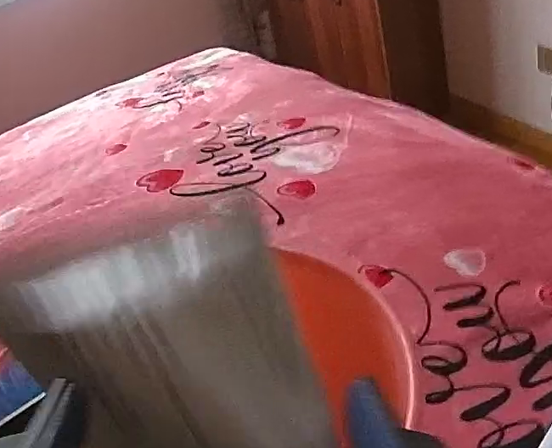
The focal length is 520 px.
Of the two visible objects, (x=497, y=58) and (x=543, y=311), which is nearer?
(x=543, y=311)

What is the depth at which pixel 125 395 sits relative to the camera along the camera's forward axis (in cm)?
9.4

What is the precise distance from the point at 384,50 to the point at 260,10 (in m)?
0.947

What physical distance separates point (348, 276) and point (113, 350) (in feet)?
0.522

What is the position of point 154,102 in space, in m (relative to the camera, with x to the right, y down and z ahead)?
(-0.317, -0.325, 1.335)

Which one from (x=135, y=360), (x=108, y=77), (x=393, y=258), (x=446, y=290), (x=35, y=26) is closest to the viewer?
(x=135, y=360)

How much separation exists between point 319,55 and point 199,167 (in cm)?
150.8

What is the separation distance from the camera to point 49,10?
2.187 m

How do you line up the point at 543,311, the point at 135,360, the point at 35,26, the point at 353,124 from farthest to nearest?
the point at 35,26, the point at 353,124, the point at 543,311, the point at 135,360

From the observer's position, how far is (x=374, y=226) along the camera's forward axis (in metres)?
0.656

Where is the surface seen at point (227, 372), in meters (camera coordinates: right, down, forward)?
(-0.009, 0.029, 0.098)

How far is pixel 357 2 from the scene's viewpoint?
1.801 metres

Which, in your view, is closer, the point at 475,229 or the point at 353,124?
the point at 475,229

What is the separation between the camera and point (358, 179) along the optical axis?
0.746 metres

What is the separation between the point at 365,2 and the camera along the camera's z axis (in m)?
1.759

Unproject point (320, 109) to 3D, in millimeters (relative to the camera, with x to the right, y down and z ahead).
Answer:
(87, -219, 982)

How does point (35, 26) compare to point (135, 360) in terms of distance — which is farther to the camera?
point (35, 26)

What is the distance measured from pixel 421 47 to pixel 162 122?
3.856ft

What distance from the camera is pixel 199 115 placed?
3.722 feet

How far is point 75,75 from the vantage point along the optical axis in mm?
2364

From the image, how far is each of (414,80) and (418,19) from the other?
0.779 ft

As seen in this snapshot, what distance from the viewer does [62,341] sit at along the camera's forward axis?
9.4cm

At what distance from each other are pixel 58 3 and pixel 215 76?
53.74 inches
